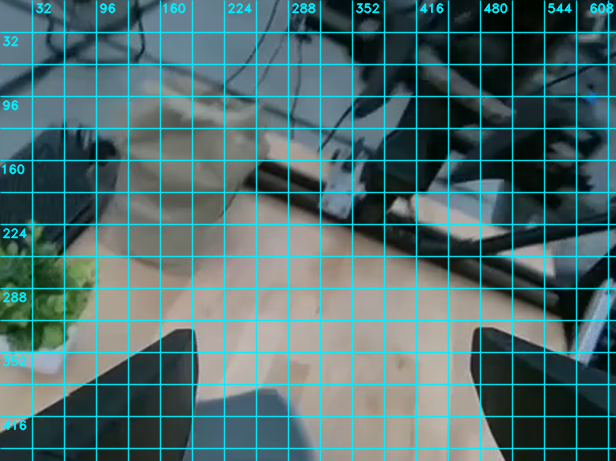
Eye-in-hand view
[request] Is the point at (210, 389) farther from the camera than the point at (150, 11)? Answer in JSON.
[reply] {"value": false}
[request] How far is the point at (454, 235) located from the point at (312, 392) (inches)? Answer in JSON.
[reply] {"value_in": 17.4}
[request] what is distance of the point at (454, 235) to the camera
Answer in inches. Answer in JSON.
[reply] {"value_in": 36.2}
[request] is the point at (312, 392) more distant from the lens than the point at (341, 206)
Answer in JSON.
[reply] {"value": false}
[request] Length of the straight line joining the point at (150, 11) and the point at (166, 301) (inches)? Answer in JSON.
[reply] {"value_in": 123.7}
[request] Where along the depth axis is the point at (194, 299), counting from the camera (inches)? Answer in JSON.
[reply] {"value_in": 25.6}
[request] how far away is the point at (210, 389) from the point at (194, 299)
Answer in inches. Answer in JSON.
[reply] {"value_in": 5.1}
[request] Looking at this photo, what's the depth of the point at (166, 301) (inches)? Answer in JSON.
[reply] {"value_in": 25.0}
